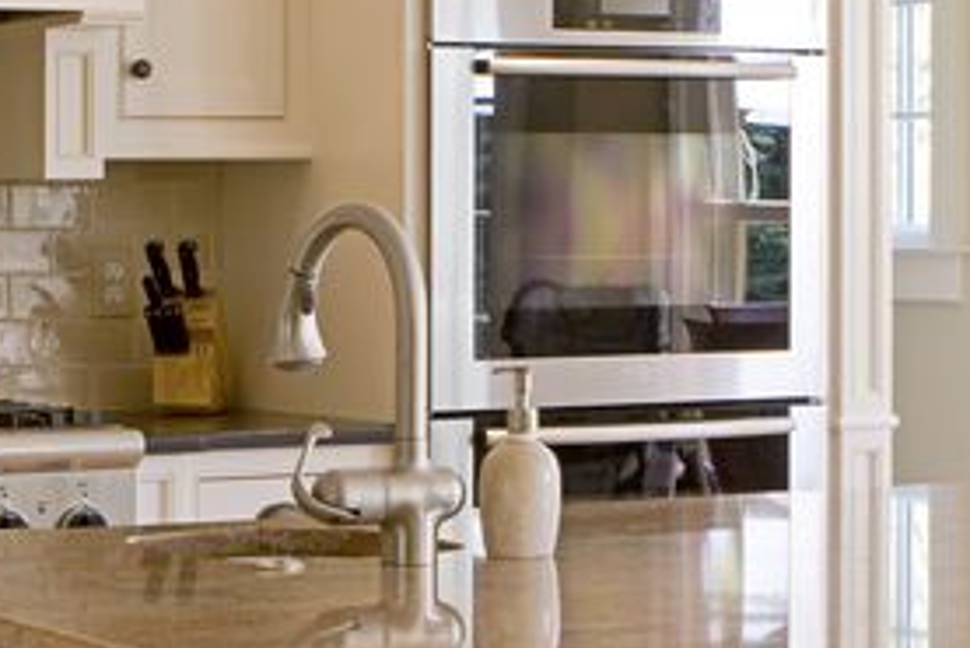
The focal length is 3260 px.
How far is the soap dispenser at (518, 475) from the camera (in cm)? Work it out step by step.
Edges: (519, 366), (518, 561)
Physical span ≈ 18.5 cm
Span in pixels = sqrt((519 - 518)^2 + (561 - 366)^2) = 195 px
Distance = focal length * physical span / span in pixels = 3260 * 18.5 / 195 = 309.3 cm
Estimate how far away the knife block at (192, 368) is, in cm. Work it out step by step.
Edges: (189, 298), (189, 415)
Physical span ≈ 20.2 cm
Span in pixels = 415 - 298 = 117 px
Distance = focal length * physical span / span in pixels = 3260 * 20.2 / 117 = 562.8 cm
